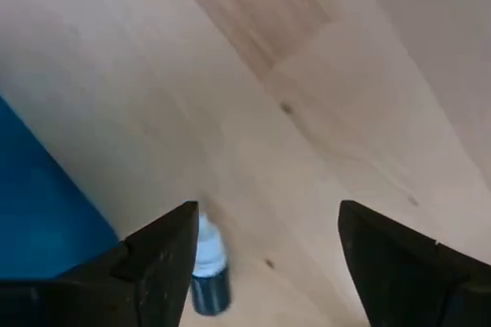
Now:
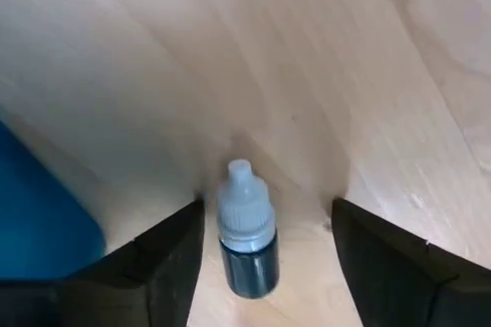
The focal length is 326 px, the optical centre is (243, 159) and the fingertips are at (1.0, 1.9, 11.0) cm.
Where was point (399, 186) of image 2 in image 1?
[316, 233]
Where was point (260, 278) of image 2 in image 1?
[214, 300]
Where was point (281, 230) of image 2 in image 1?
[232, 265]
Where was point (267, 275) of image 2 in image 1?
[221, 297]
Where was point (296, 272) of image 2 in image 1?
[246, 299]
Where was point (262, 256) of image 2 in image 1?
[217, 281]
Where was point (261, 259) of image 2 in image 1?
[216, 284]
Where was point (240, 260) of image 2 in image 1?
[199, 283]
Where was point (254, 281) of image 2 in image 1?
[210, 302]
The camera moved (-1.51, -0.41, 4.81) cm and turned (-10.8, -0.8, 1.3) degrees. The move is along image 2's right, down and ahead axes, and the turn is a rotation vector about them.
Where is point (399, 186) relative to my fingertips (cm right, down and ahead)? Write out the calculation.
In image 1: (316, 233)
Lens distortion: small
Corrected for the turn = (316, 233) rotated by (10.8, 0.8, -1.3) degrees = (320, 169)
Shift in x = 320 - 399 = -79 px
Pixels from centre = 320 - 243 = 77 px
Depth = (focal length × move right - pixels from centre × move ahead) / shift = (326 × (-1.51) - 77 × 4.81) / (-79) = (-492.26 - 370.37) / (-79) = -862.63 / (-79) = 10.9 cm
Right of the camera = (x - centre x) × depth / focal length = (399 - 243) × 10.9 / 326 = 5.2 cm
Down from the camera = (y - centre y) × depth / focal length = (186 - 159) × 10.9 / 326 = 0.9 cm
From the fingertips = (right, down, depth) - fingertips = (5.2, 0.9, 10.9) - (1.0, 1.9, 11.0) = (4.2, -1.0, -0.1) cm
Between the fingers? maybe
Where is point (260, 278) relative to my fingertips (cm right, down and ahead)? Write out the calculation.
In image 1: (214, 300)
Lens distortion: small
Corrected for the turn = (214, 300) rotated by (10.8, 0.8, -1.3) degrees = (223, 232)
Shift in y = 232 - 278 = -46 px
Pixels from centre = 232 - 159 = 73 px
Depth = (focal length × move down - pixels from centre × move ahead) / shift = (326 × (-0.41) - 73 × 4.81) / (-46) = (-133.66 - 351.13) / (-46) = -484.79 / (-46) = 10.5 cm
Right of the camera = (x - centre x) × depth / focal length = (260 - 243) × 10.5 / 326 = 0.5 cm
Down from the camera = (y - centre y) × depth / focal length = (278 - 159) × 10.5 / 326 = 3.8 cm
From the fingertips = (right, down, depth) - fingertips = (0.5, 3.8, 10.5) - (1.0, 1.9, 11.0) = (-0.5, 1.9, -0.5) cm
Between the fingers? maybe
